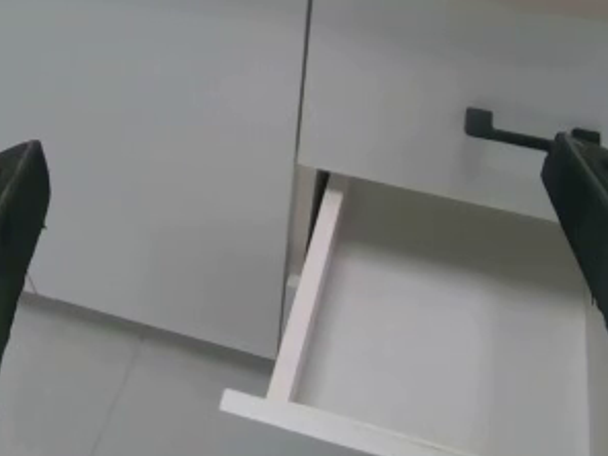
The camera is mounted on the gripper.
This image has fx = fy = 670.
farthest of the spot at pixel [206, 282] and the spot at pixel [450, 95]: the spot at pixel [206, 282]
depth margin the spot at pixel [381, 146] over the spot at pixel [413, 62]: 0.08 meters
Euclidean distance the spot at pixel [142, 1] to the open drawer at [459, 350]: 0.47 meters
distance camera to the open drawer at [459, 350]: 0.72 meters
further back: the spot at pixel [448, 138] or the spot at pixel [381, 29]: the spot at pixel [448, 138]
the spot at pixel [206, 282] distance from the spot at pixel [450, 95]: 0.43 meters
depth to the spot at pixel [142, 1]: 0.50 meters
